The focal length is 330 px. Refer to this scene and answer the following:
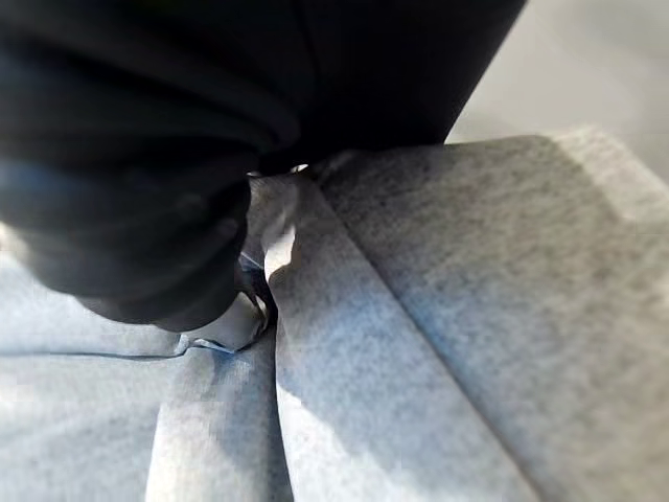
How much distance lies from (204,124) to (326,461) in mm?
64

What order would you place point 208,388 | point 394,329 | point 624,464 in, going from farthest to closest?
point 208,388
point 394,329
point 624,464

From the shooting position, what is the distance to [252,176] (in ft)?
0.28

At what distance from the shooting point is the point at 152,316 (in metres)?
0.07

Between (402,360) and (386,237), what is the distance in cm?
3.0

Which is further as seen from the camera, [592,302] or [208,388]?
[208,388]

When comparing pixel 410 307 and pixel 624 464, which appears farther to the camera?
pixel 410 307

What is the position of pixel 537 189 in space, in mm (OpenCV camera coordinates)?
(41, -15, 63)

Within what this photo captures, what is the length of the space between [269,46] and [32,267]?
49mm

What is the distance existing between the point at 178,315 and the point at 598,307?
7.4 centimetres

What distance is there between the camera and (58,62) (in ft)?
0.11

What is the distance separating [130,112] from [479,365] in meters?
0.06

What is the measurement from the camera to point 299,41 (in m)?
0.05

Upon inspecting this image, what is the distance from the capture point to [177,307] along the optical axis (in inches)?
2.59

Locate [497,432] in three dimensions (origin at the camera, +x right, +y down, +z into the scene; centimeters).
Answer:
(2.6, 2.4, 4.9)

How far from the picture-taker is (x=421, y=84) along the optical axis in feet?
0.21

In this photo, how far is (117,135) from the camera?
1.55 inches

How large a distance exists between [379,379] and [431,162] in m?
0.05

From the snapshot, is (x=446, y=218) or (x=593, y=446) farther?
(x=446, y=218)

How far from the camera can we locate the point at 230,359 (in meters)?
0.09

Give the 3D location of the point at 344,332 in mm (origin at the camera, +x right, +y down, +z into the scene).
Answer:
(5, 14, 69)

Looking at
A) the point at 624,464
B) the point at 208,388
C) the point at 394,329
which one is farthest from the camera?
the point at 208,388

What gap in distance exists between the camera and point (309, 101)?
0.06 m
